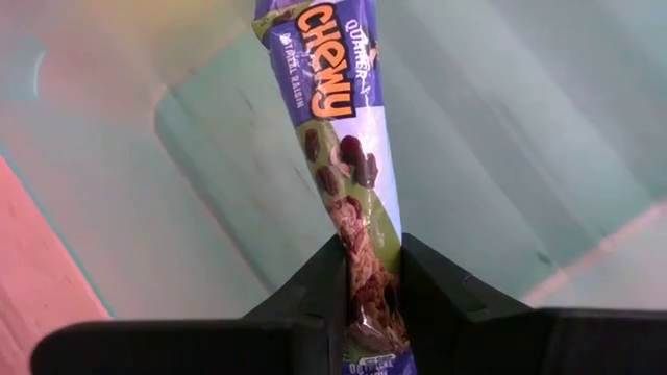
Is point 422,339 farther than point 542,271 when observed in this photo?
No

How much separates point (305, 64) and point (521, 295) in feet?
0.398

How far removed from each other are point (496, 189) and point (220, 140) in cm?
12.1

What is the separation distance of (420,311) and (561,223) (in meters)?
0.090

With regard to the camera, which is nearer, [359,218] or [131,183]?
[359,218]

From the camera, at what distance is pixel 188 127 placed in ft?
0.507

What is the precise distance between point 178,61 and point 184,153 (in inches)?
1.70

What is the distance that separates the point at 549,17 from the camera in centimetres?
13.7

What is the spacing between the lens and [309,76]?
84mm

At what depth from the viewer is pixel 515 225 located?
13.5 centimetres

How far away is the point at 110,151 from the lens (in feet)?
0.521

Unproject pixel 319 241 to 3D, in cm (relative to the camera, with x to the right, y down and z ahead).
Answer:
(-0.8, 2.3, 14.7)

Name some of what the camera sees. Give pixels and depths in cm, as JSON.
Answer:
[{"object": "green tray floor", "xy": [500, 135], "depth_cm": 13.7}, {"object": "purple bar", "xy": [347, 156], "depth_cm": 8.5}]

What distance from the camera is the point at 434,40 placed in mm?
144

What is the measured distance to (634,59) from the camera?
0.432 ft

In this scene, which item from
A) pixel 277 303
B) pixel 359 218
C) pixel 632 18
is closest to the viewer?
pixel 277 303

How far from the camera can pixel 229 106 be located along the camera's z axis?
0.153m

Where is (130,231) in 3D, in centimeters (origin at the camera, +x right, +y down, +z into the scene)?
(-9.6, 2.0, 15.7)
